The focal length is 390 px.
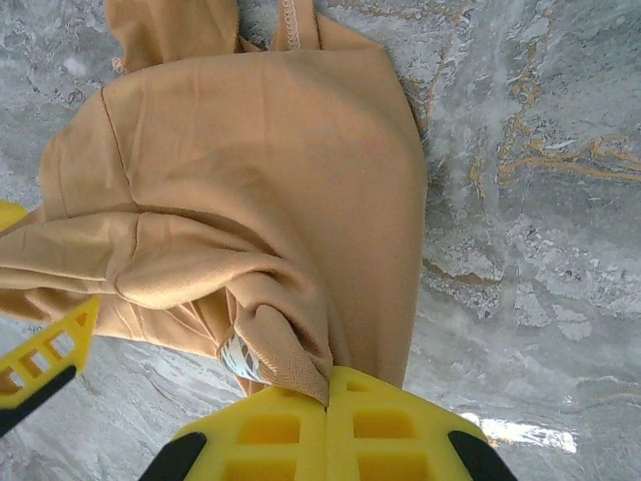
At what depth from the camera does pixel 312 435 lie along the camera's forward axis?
0.206ft

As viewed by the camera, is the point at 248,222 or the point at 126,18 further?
the point at 126,18

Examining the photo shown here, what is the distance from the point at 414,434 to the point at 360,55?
0.179m

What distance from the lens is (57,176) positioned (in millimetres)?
237

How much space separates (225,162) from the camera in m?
0.190

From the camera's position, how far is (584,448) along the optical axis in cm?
16.7

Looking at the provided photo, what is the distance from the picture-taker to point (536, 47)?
16.4cm

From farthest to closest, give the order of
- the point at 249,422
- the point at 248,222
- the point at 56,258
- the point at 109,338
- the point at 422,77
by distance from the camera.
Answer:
the point at 109,338, the point at 56,258, the point at 422,77, the point at 248,222, the point at 249,422

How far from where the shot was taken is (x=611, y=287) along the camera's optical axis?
0.518ft

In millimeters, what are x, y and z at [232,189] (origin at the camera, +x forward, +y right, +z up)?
(177, -40, 23)

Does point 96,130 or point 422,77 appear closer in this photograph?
point 422,77

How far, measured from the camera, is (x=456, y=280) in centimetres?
18.8

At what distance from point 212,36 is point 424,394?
230 millimetres

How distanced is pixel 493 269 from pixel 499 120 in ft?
0.219

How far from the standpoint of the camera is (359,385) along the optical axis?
7.9 cm

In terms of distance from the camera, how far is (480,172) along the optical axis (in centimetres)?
17.9

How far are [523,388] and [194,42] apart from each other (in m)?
0.249

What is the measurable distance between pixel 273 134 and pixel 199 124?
43mm

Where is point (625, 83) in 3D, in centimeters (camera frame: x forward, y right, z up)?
(15.0, 11.8, 6.1)

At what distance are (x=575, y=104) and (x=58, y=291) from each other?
0.274 meters

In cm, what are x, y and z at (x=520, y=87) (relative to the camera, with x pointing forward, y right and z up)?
(16.8, 8.6, 6.6)

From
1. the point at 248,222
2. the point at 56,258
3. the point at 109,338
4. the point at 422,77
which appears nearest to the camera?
the point at 248,222

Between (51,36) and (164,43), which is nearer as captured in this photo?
(164,43)
